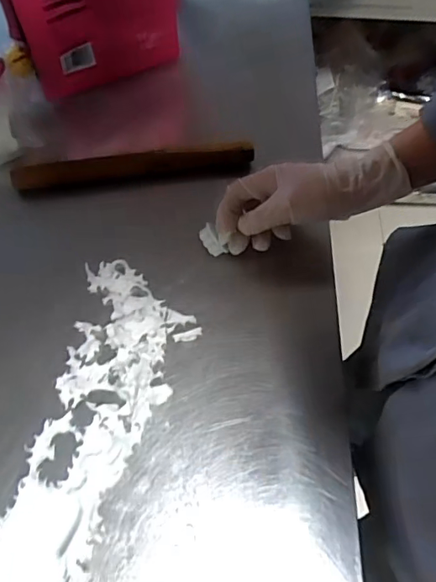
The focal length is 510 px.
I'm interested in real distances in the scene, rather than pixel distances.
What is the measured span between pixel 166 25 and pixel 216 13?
0.11 m

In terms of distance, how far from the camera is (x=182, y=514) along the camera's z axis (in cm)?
39.8

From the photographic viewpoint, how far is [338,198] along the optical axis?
1.313 feet

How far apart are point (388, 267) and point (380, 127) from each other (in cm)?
72.2

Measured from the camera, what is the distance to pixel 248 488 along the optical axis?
40.9cm

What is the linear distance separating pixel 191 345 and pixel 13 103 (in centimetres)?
28.8

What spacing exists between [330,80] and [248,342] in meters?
0.76

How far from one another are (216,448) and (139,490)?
6.6 centimetres

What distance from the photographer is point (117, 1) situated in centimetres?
45.2

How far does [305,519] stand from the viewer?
1.333 ft

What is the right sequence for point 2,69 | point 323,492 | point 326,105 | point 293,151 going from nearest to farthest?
point 323,492 → point 2,69 → point 293,151 → point 326,105

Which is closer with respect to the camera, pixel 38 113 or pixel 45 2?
pixel 45 2

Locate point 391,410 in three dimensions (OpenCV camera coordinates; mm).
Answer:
(124, 85, 381)

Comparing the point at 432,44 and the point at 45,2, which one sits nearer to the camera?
the point at 45,2

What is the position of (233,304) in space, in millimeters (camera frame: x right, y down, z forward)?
(14, 11, 465)

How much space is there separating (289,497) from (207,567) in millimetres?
78

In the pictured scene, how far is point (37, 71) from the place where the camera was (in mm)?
490

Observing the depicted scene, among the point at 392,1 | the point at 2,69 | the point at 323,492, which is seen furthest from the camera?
the point at 392,1

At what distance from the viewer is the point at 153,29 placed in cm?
51.4

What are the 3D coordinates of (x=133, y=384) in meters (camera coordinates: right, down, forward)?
(-0.065, 0.071, 0.395)

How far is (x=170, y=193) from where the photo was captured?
0.52 m

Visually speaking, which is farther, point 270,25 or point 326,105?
point 326,105

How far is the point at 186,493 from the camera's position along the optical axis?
1.317 ft
